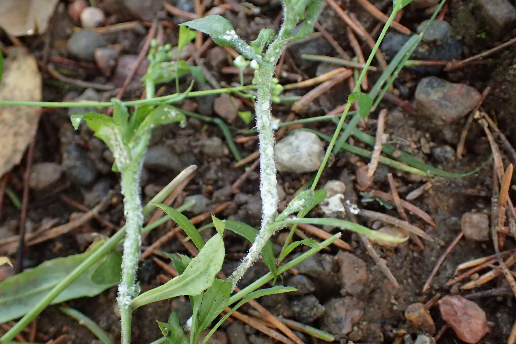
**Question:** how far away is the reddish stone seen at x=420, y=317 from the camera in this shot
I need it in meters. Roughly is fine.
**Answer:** Roughly 0.15 meters.

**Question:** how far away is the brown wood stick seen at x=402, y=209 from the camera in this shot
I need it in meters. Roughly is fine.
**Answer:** Roughly 0.16 meters.

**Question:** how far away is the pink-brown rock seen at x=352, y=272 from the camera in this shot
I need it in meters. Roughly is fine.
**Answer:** Roughly 0.15 meters.

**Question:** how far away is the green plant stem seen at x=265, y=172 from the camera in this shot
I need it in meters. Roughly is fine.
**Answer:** Roughly 0.14 meters.

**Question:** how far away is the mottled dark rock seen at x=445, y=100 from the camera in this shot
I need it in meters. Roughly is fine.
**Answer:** Roughly 0.16 meters.

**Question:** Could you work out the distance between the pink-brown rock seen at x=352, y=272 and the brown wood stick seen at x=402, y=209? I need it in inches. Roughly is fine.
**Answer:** About 1 inch.

